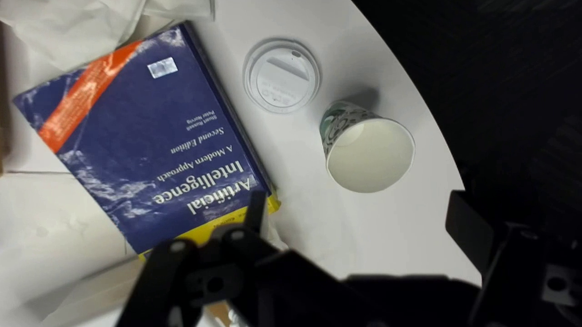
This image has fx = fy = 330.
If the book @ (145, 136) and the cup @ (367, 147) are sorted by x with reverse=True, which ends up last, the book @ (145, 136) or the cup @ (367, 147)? the book
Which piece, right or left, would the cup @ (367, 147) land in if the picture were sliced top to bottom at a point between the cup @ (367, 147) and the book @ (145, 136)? right
